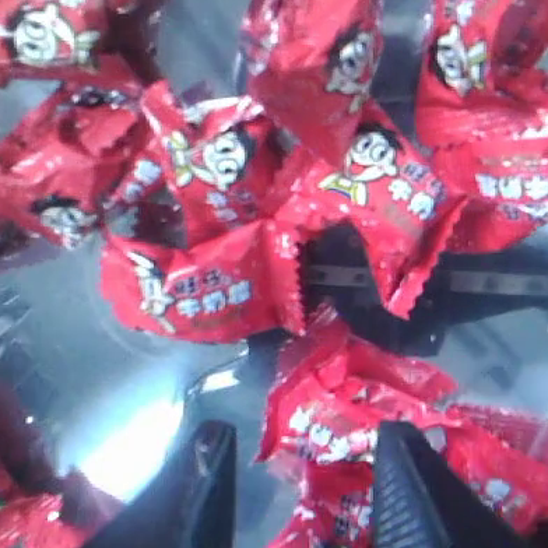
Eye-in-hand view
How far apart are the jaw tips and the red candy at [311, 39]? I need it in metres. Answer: About 0.072 metres
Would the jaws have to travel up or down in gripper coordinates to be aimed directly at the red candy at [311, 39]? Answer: Up
